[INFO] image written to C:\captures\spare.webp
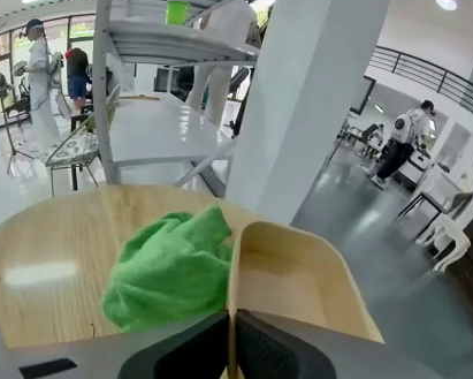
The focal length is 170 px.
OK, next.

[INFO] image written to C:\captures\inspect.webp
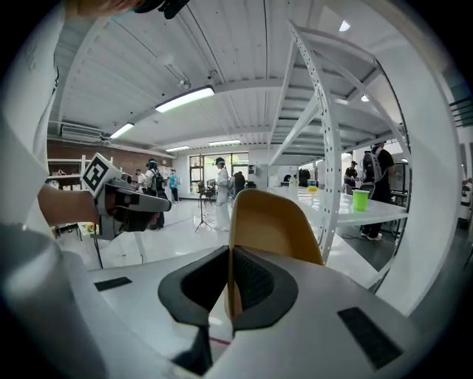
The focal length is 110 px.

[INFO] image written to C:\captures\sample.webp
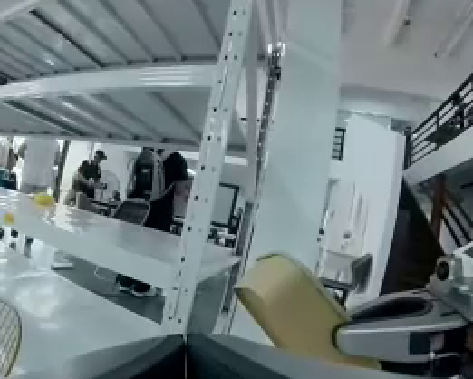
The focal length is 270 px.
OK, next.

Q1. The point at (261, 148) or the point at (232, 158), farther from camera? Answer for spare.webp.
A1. point at (232, 158)

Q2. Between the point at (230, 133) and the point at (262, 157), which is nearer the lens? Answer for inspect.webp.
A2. point at (230, 133)

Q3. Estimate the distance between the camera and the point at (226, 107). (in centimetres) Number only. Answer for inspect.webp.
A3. 232.3

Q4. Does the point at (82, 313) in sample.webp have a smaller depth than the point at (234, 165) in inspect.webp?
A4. yes

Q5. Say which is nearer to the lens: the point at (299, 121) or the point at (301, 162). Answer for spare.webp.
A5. point at (299, 121)

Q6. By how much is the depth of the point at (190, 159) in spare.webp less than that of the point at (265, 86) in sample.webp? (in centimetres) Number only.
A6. 51.8

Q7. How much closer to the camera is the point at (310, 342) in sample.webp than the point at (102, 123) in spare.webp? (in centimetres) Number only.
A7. 19.6

